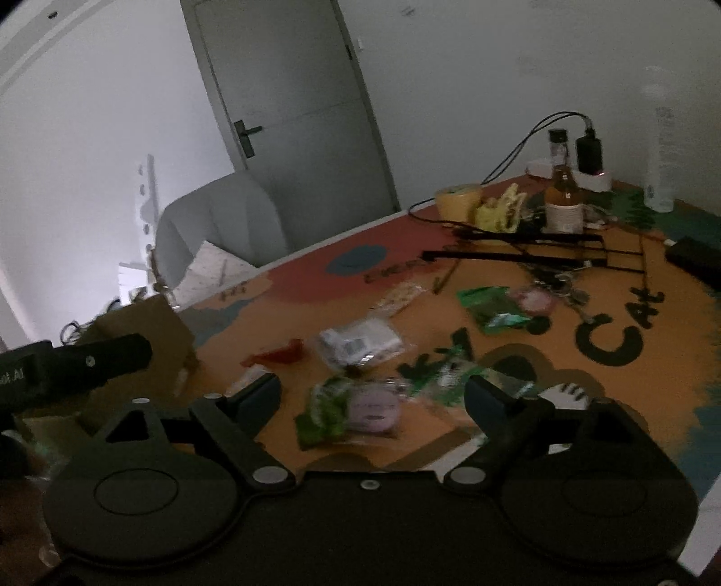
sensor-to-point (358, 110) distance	179 centimeters
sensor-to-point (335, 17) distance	148 centimeters
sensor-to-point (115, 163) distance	145 centimeters
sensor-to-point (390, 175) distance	203 centimeters
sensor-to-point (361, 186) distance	202 centimeters
